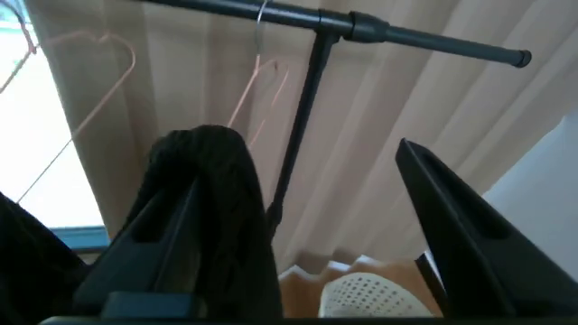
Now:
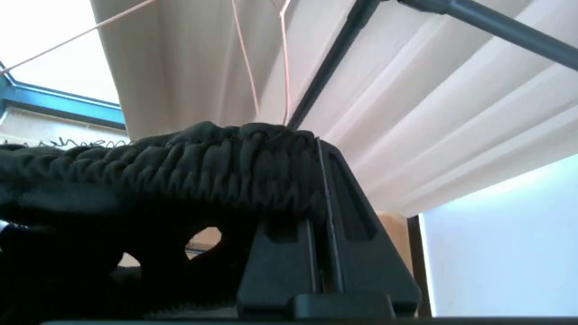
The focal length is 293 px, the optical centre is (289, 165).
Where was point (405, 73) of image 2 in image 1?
[367, 114]
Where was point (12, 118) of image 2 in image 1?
out of view
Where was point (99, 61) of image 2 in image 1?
[77, 181]
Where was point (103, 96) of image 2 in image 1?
[82, 216]
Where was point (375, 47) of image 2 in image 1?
[335, 98]
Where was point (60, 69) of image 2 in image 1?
[36, 199]
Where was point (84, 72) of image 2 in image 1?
[62, 196]
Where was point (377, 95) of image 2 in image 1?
[349, 140]
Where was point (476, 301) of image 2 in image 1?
out of view
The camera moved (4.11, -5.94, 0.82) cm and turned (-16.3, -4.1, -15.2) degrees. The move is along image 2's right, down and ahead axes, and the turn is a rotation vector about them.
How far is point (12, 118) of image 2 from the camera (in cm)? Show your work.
In image 1: out of view, so can't triangulate
Depth ≈ 120.5 cm
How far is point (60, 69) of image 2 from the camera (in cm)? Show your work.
In image 1: (36, 199)
Lens distortion: too large to triangulate
Depth ≈ 109.3 cm
